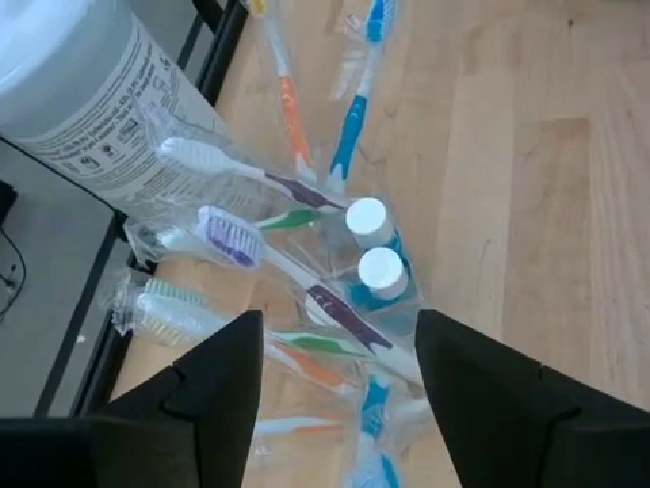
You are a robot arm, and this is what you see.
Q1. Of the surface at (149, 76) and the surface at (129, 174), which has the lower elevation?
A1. the surface at (129, 174)

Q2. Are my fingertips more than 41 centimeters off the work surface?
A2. no

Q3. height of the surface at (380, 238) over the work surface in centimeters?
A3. around 8.6 centimeters

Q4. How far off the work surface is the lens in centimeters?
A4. around 29.8 centimeters

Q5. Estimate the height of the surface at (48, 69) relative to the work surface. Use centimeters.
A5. around 20.4 centimeters

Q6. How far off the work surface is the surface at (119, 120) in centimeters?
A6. around 16.2 centimeters

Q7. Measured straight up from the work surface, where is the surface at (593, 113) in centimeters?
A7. around 0.0 centimeters

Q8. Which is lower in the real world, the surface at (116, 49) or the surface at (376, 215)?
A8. the surface at (376, 215)

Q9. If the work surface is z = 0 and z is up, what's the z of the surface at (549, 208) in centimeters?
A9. around 0.0 centimeters

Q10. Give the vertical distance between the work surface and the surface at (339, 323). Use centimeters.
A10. around 9.4 centimeters

